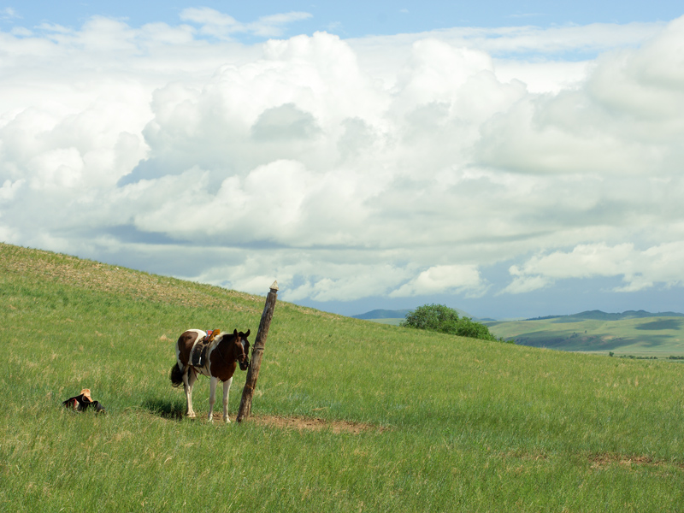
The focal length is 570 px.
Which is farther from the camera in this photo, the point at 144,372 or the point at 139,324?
the point at 139,324

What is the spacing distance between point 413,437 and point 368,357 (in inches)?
630

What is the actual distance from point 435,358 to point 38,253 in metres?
39.5

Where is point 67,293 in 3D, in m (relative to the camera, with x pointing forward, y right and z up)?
(37.57, -17.96, -2.45)

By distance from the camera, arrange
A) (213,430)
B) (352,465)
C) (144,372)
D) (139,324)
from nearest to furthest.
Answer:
1. (352,465)
2. (213,430)
3. (144,372)
4. (139,324)

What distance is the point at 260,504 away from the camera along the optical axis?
7.00 meters

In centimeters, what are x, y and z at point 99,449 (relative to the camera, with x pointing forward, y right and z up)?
(799, -338, -270)

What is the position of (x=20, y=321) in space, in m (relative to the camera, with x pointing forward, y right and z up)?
(25.93, -14.53, -2.96)

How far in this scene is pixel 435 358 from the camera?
30.5 m

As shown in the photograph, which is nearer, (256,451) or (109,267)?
(256,451)

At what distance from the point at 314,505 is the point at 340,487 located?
1105 mm

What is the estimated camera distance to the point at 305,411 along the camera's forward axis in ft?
47.6

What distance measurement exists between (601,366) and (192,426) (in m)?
29.9

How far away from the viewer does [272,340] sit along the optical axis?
30.6m

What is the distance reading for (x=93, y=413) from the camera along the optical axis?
1046cm

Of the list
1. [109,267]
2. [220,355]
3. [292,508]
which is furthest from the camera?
[109,267]

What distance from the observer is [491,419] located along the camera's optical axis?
51.6 ft

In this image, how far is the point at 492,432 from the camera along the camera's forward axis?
14.2 meters

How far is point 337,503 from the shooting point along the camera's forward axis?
7.21 metres

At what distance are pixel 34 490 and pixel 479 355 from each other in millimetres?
31514

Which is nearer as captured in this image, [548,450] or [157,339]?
[548,450]

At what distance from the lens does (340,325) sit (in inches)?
1787

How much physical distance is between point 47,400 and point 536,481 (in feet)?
31.3
